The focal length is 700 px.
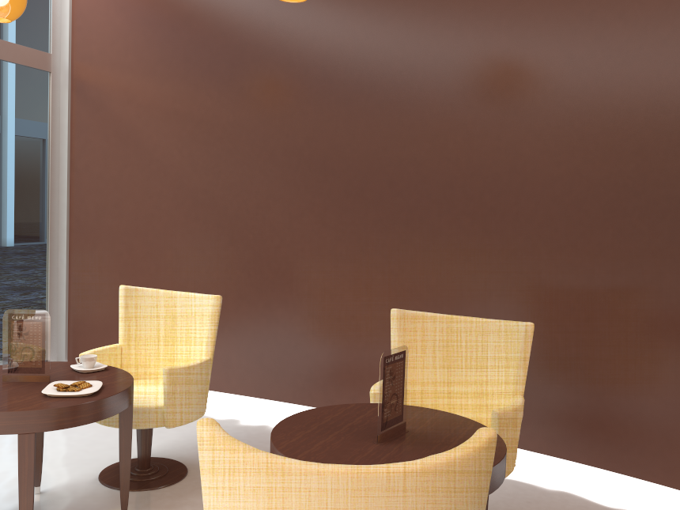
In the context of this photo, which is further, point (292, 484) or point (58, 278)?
point (58, 278)

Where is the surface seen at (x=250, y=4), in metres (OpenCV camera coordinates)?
(-0.64, -1.80, 5.02)

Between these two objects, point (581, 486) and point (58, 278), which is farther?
point (58, 278)

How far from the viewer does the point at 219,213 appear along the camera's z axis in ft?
17.1

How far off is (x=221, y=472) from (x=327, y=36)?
3.75 m

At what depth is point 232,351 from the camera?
523 centimetres

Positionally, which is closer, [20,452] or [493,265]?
[20,452]

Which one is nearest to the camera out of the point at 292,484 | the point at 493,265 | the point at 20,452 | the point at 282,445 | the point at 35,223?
the point at 292,484

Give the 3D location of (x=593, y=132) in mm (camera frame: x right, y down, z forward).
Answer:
(1426, -690, 3915)

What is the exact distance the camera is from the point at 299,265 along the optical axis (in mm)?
4971

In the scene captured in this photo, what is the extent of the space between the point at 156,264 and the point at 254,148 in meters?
1.22

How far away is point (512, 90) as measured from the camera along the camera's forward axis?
418 centimetres

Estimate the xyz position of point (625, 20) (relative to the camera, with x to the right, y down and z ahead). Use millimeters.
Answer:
(1559, -1277, 3781)

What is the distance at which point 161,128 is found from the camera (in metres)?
5.36

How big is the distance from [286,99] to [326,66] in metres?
0.38

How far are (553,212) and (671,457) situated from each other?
1.46 metres

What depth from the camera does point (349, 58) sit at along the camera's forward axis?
4719 millimetres

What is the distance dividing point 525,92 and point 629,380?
175 cm

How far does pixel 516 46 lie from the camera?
4155mm

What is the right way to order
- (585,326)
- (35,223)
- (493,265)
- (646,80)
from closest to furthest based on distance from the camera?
(646,80) < (585,326) < (493,265) < (35,223)

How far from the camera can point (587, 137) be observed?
3.94 metres

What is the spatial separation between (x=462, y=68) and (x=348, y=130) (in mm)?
874

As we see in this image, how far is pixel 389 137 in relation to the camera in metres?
4.61
